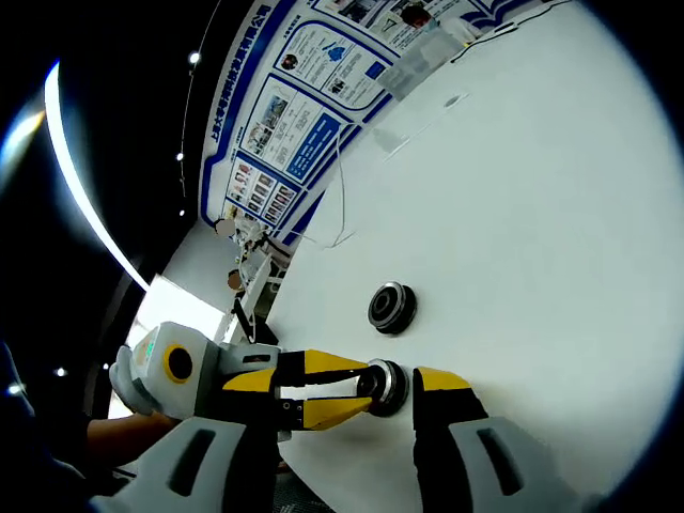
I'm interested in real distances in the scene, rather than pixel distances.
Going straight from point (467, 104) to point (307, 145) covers 8 ft.
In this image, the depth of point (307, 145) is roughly 8 ft.
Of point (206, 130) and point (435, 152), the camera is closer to point (435, 152).
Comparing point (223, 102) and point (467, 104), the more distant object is point (223, 102).
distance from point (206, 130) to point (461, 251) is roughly 11 ft
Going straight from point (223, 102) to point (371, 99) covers 6 ft.
